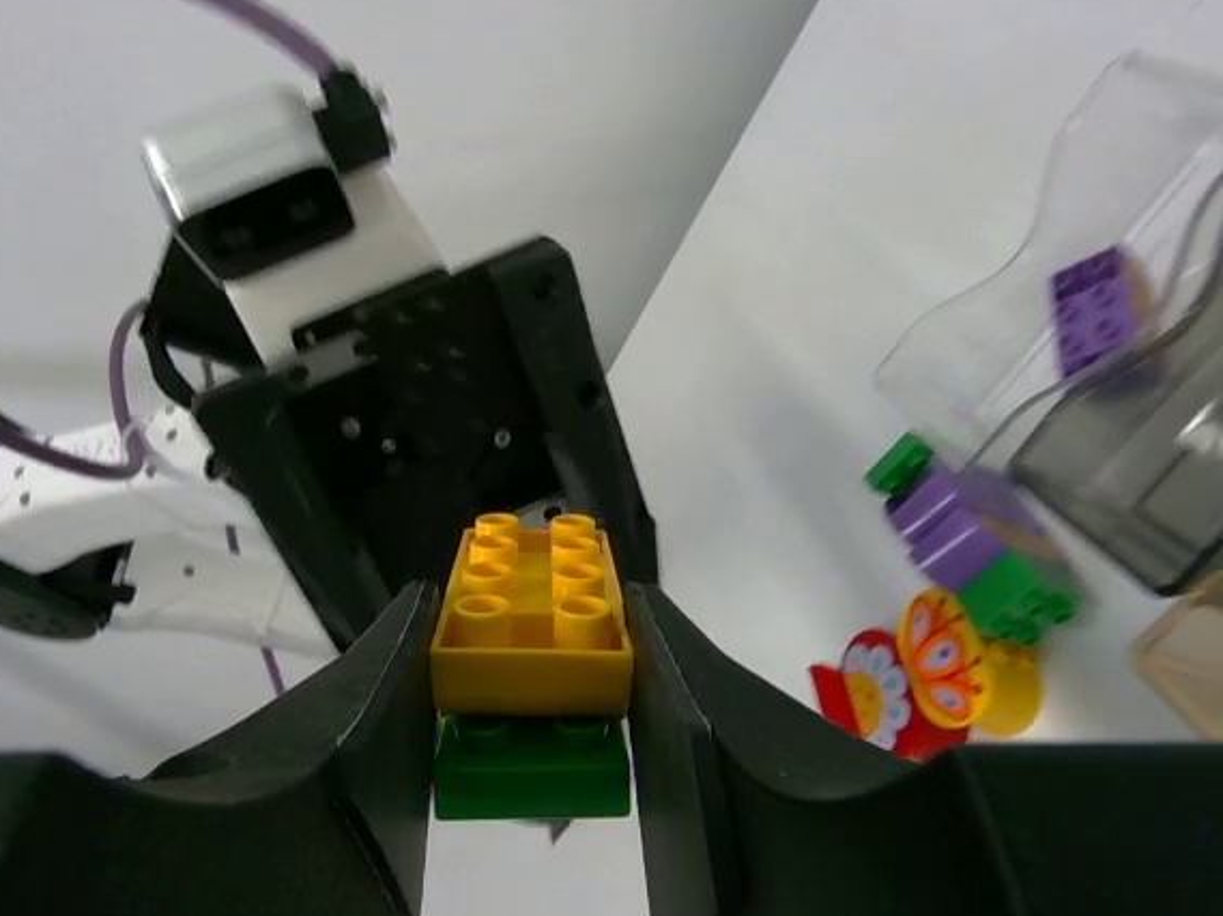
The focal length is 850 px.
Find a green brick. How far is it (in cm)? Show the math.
Location: (531, 768)
Edges: (532, 819), (534, 718)
Span in pixels = √((534 - 532)² + (819 - 718)²) = 101 px
Actual span ≈ 1.5 cm
Distance = focal length × actual span / span in pixels = 850 × 1.5 / 101 = 12.6 cm
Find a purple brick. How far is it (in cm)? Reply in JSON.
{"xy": [1095, 306], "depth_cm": 35.8}
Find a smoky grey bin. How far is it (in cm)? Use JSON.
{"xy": [1163, 499], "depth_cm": 33.1}
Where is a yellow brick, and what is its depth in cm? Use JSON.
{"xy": [536, 620], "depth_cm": 13.3}
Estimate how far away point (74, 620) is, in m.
0.497
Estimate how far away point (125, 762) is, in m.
1.204
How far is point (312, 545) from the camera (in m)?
0.223
